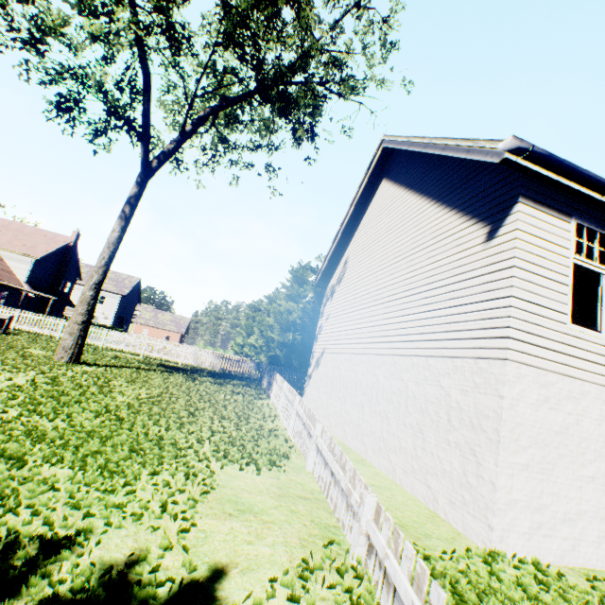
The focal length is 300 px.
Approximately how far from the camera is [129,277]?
5653 centimetres

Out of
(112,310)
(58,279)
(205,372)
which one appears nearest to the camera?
(205,372)

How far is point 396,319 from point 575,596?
17.4 feet

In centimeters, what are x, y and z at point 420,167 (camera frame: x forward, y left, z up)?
(881, -343, 392)

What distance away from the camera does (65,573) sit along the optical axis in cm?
250

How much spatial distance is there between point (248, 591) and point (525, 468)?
408cm

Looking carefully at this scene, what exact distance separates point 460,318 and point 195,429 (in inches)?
235

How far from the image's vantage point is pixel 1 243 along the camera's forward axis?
108 feet

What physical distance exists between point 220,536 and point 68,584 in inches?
53.0

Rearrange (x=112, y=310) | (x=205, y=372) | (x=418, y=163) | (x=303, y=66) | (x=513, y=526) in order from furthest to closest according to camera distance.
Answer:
(x=112, y=310) > (x=205, y=372) > (x=303, y=66) > (x=418, y=163) > (x=513, y=526)

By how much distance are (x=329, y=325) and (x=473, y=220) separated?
7634 millimetres

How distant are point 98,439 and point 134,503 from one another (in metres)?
1.75

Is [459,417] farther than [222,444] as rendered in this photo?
No

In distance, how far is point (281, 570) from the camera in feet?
9.36

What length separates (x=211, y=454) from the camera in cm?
530

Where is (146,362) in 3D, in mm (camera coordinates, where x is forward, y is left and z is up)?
(18172, 9398, -3606)

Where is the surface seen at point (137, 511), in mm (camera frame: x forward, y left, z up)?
(3436, 1873, -2378)

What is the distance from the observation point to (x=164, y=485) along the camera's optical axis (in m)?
3.98

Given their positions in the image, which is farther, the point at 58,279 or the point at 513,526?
the point at 58,279

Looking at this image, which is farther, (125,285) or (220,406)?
(125,285)

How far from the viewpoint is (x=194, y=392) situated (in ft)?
36.1

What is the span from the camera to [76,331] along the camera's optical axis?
11516mm

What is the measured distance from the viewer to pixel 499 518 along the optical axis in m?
4.14
